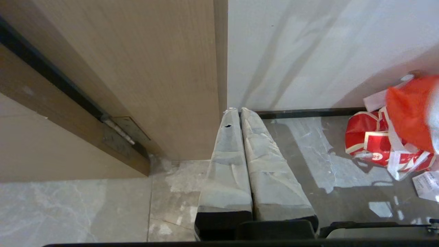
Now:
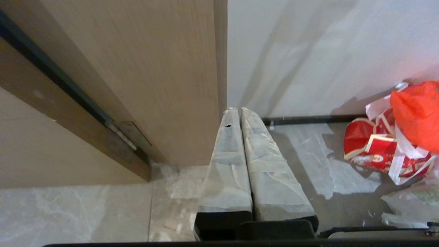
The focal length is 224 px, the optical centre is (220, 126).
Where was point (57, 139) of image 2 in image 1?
[51, 135]
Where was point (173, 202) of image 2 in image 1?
[172, 196]
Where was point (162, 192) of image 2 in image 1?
[161, 186]
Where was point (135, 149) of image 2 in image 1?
[133, 143]
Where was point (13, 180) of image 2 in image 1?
[10, 174]
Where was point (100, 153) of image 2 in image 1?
[97, 150]
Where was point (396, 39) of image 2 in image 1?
[404, 30]
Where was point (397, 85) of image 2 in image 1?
[402, 77]
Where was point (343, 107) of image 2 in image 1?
[345, 101]
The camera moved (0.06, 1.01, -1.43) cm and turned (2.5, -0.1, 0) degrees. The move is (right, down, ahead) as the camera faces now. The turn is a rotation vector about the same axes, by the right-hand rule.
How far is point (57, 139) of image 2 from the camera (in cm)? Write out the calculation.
Match in image 1: (51, 135)
Lens distortion: small
Without the rotation = (51, 135) rotated by (-2.5, 0.1, 0) degrees = (51, 145)
Parallax in x = 51 − 57 = -6 px, too small to triangulate
Depth ≈ 39.4 cm
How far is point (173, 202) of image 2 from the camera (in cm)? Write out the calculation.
Match in image 1: (172, 196)
Lens distortion: small
Without the rotation = (172, 196) rotated by (-2.5, 0.1, 0) degrees = (172, 207)
Parallax in y = 207 − 202 = 5 px, too small to triangulate
Depth ≈ 73.0 cm
